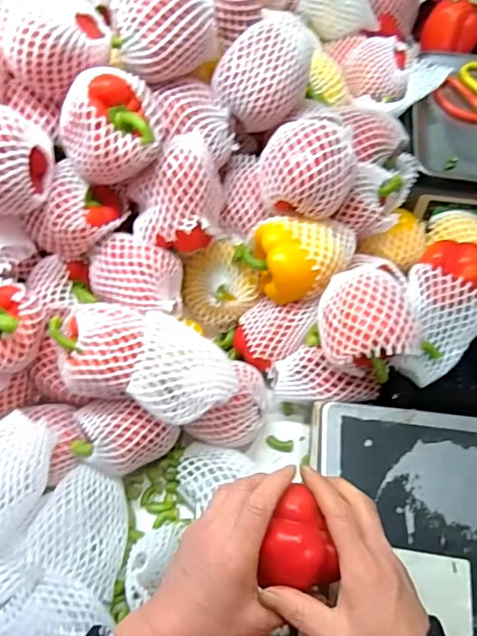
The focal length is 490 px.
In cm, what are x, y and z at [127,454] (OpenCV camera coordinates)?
(-11.7, 14.4, 50.0)

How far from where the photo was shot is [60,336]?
1.572 feet

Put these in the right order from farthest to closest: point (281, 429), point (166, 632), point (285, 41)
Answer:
point (281, 429) → point (285, 41) → point (166, 632)

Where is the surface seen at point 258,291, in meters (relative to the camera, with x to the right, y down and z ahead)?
(0.025, -0.032, 0.615)

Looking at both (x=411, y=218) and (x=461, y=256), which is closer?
(x=461, y=256)

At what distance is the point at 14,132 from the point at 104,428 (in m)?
0.294

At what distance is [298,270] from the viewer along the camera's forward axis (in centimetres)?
54.5

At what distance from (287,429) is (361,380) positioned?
0.112 meters

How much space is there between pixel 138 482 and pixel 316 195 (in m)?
0.385

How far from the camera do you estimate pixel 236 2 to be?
60.2 cm

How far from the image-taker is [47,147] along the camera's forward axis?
48.2 cm

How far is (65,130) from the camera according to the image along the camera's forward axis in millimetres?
499

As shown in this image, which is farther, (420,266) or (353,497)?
(420,266)

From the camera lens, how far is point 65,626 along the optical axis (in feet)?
1.349

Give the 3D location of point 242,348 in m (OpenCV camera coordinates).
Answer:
(0.005, 0.039, 0.603)

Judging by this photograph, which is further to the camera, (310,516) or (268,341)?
(268,341)

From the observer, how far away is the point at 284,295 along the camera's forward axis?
567mm

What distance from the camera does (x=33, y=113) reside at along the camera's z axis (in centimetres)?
52.0

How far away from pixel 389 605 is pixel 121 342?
0.314m

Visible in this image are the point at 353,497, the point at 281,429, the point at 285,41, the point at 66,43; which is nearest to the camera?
the point at 353,497

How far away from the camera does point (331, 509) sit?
0.350 m

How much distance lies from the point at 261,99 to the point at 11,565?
1.746 ft

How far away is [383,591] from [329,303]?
0.953ft
